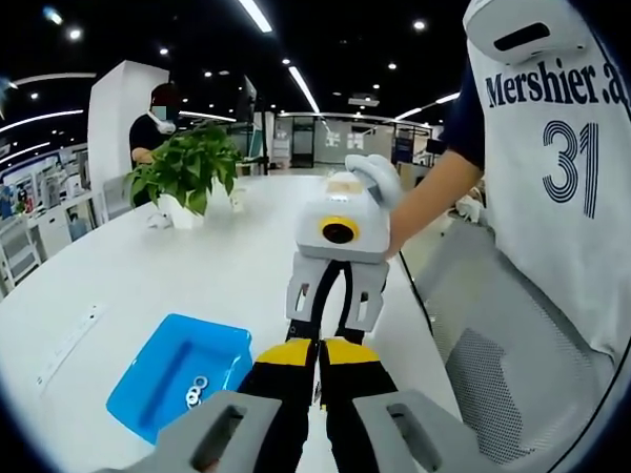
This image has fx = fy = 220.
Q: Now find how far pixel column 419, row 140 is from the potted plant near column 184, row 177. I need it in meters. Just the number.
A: 6.25
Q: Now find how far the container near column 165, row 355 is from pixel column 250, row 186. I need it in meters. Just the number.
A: 1.23
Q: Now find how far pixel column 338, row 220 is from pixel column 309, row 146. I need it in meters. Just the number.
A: 5.84
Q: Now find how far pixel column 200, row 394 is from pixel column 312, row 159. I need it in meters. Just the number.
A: 5.82
